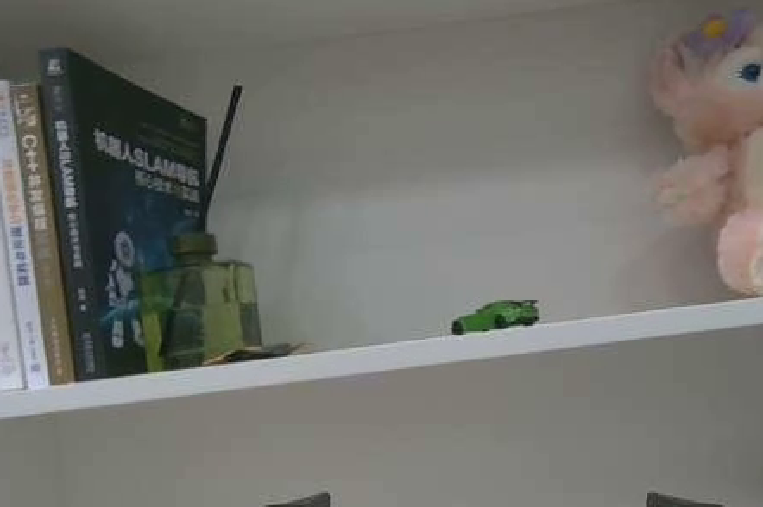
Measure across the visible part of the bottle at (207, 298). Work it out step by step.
Physical size ≈ 9.5 cm
Opposite edges: (142, 305), (254, 293)
Apparent size = √((254 − 142)² + (305 − 293)²) = 113 px
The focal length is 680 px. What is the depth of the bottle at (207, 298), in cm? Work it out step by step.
Distance = focal length × physical size / apparent size = 680 × 9.5 / 113 = 57.2 cm
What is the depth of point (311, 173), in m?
0.704
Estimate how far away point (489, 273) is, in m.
0.703
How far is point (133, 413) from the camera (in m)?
0.711
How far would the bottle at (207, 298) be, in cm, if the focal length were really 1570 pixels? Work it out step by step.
Distance = focal length × physical size / apparent size = 1570 × 9.5 / 113 = 132.0 cm
